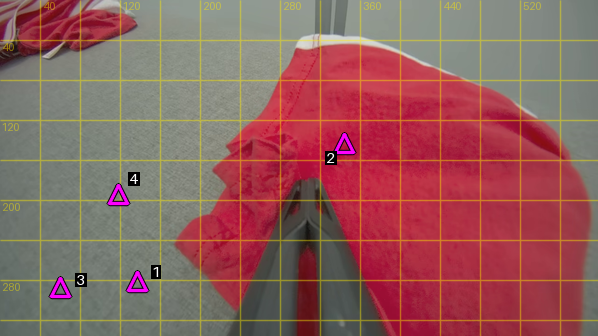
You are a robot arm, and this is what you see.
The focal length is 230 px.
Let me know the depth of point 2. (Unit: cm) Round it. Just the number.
12
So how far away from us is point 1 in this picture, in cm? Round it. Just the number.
12
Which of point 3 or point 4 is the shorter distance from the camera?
point 3
